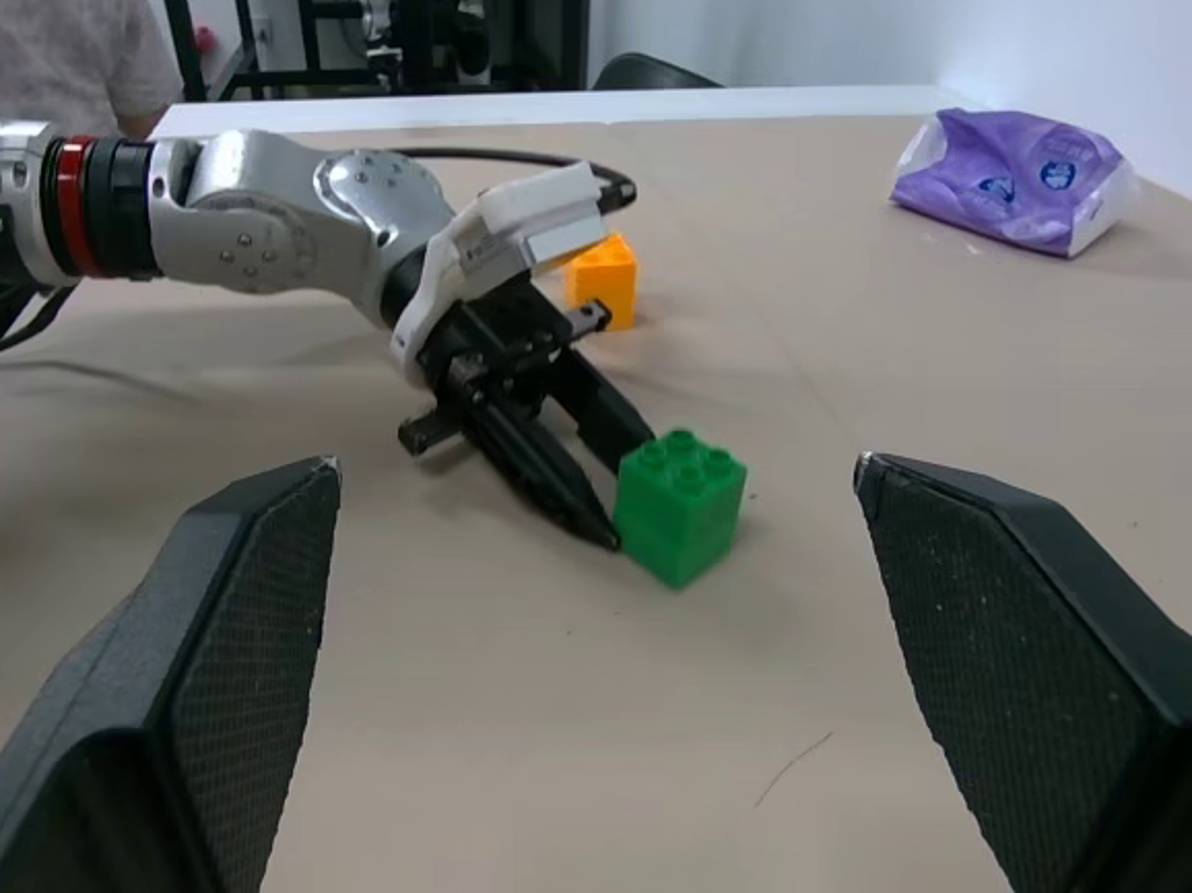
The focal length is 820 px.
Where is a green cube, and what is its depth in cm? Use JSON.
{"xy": [681, 485], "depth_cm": 26.1}
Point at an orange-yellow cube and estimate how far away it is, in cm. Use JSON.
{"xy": [599, 275], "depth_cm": 39.3}
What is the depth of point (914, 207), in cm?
56.1
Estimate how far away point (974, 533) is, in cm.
7.8
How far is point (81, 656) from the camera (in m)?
0.062
